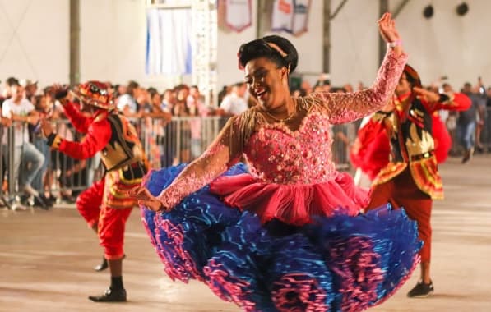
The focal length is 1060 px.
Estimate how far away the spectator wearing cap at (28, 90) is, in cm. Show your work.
Edge pixels: (31, 79), (31, 101)
Real size: about 30.6 cm
Size in the image = 101 - 79 = 22 px
Depth = focal length * real size / size in the image = 1060 * 30.6 / 22 = 1474.4 cm
